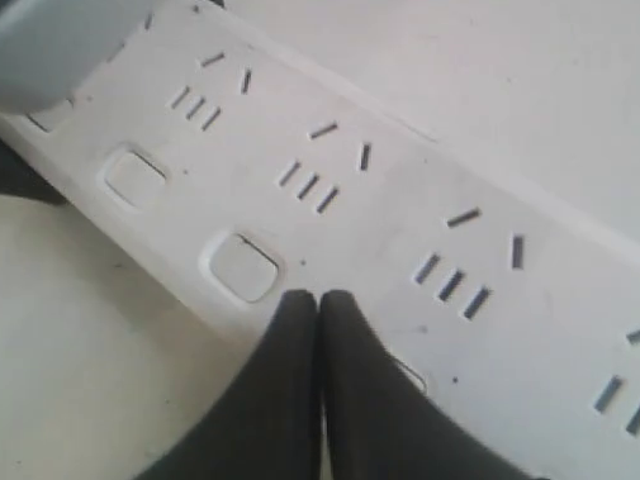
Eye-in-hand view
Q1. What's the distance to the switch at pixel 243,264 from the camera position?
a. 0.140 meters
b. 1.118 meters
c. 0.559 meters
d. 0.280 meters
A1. a.

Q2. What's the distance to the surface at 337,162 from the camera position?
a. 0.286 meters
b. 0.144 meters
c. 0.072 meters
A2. b.

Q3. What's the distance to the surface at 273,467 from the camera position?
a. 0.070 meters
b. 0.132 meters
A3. a.

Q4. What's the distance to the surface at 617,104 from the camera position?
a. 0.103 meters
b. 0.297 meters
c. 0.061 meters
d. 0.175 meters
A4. d.

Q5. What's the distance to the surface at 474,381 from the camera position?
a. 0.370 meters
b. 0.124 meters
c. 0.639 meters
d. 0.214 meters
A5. b.

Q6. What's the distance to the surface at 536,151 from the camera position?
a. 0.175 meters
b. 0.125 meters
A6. a.

